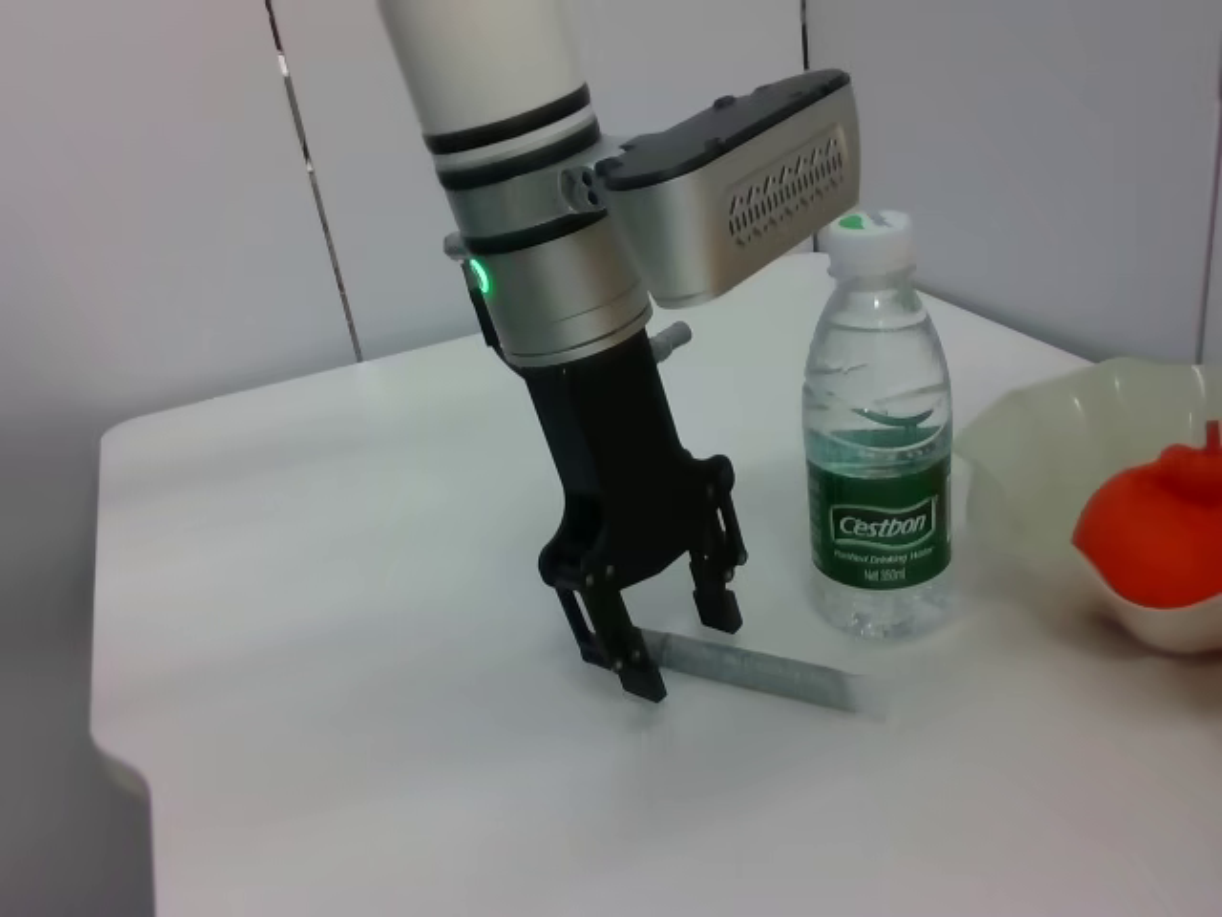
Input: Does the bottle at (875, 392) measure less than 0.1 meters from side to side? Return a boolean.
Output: True
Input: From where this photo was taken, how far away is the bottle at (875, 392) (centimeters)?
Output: 45.3
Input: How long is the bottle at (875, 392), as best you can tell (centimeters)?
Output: 17.9
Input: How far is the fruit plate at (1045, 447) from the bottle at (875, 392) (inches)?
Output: 5.9
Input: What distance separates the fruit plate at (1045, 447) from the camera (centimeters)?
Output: 56.0
